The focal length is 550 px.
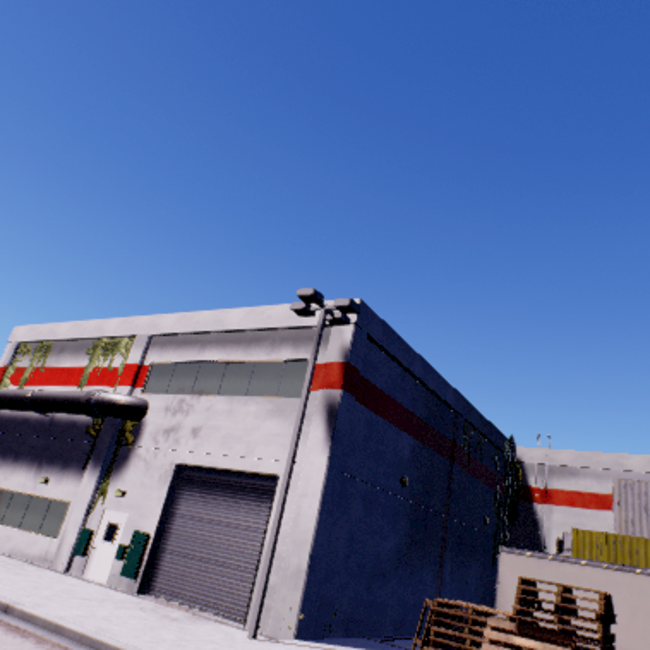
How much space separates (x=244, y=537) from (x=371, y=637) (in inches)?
238

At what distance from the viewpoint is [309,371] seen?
17.7m

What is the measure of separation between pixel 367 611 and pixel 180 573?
265 inches

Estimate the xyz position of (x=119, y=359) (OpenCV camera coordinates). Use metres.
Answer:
(-9.64, 1.70, 26.64)

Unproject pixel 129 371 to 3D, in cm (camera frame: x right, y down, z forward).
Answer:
(-875, 217, 2546)

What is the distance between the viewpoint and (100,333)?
28.0m

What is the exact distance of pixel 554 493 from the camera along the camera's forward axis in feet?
112

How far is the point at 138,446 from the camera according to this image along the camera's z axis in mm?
23354

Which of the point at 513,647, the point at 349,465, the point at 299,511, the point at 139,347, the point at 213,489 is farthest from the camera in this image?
the point at 139,347

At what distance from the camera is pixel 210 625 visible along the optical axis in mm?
15952

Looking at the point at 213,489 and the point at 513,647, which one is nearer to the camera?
the point at 513,647

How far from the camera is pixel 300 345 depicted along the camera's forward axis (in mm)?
20930

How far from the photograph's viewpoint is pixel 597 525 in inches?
1267

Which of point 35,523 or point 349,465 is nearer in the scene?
point 349,465

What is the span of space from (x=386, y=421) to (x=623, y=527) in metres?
12.5

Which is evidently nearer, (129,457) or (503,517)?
(129,457)

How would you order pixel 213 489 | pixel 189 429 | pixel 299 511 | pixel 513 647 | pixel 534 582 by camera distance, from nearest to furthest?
pixel 513 647 < pixel 534 582 < pixel 299 511 < pixel 213 489 < pixel 189 429

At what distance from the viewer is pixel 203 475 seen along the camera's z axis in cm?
2118

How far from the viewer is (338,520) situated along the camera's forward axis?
18639mm

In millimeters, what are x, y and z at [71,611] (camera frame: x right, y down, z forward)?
(-6211, 7108, 14207)

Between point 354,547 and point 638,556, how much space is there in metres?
12.0

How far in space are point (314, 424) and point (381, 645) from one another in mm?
7379

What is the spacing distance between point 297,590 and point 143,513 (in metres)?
7.86
